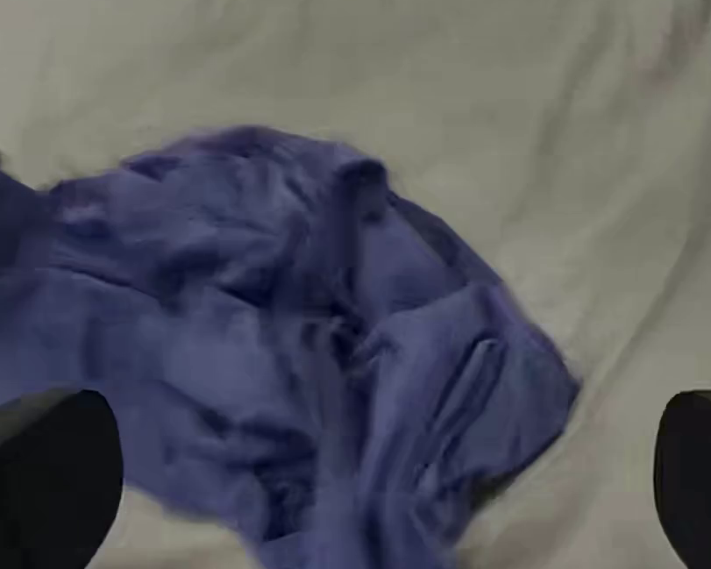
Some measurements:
Between the spot at pixel (92, 310) and the spot at pixel (387, 17), the one that comes first in depth is the spot at pixel (92, 310).
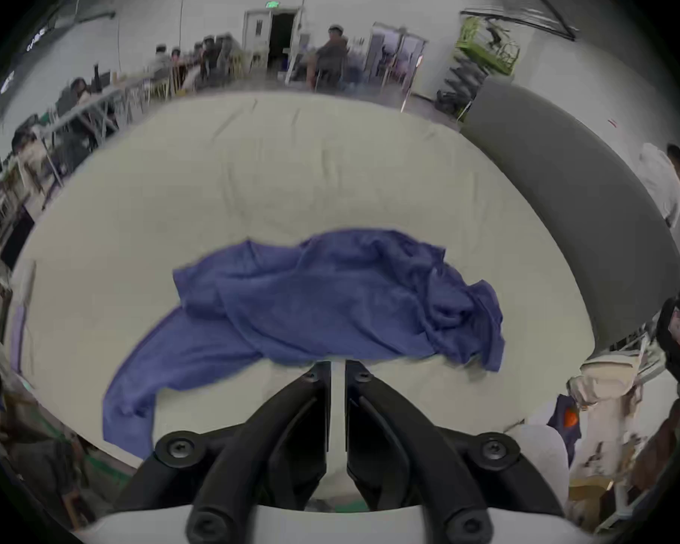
Between the spot at pixel (502, 273) and the spot at pixel (286, 348), the one that comes first in depth is the spot at pixel (286, 348).
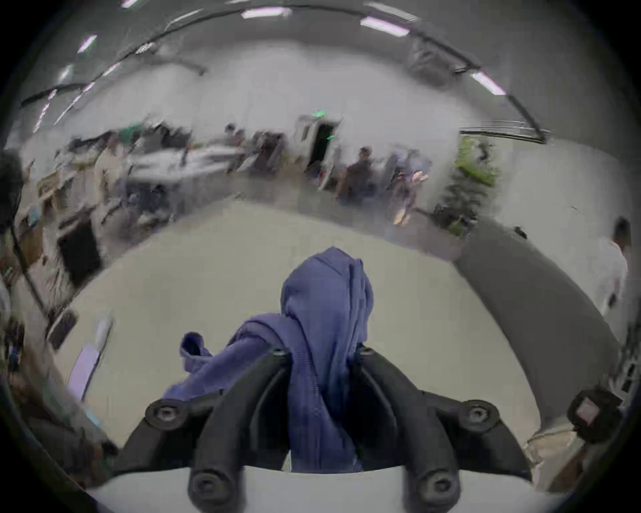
Between the spot at pixel (272, 101) and the spot at pixel (440, 178), the one that comes first in depth is the spot at pixel (272, 101).
